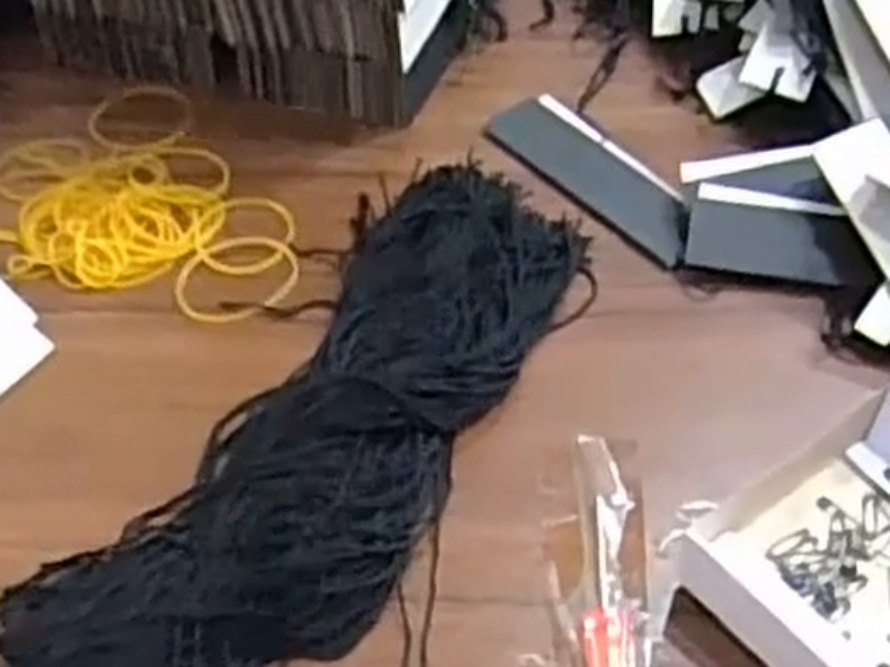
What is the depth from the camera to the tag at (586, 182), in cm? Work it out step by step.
Edges: (493, 115), (683, 257)
Actual size across the line of sight: about 10.6 cm
Size in pixels = sqrt((683 - 493)^2 + (257 - 115)^2) = 237 px
Focal length: about 1270 px
Depth = focal length * actual size / size in pixels = 1270 * 10.6 / 237 = 56.8 cm
